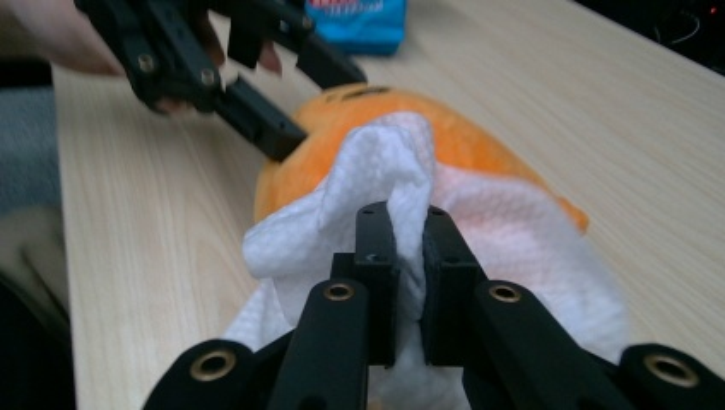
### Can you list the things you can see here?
I can see an orange plush toy, a white cloth, black gripper jaws, part of a person's hand, a blue packet and a light wooden table.

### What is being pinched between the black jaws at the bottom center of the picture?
It is a white, textured cloth or wipe.

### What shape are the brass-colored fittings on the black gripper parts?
They are round, like little rings.

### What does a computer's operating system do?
It manages the computer's hardware and lets other programs run on it.

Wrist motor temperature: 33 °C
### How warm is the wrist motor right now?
The wrist motor is at 33 °C.

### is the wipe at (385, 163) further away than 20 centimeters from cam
Nope

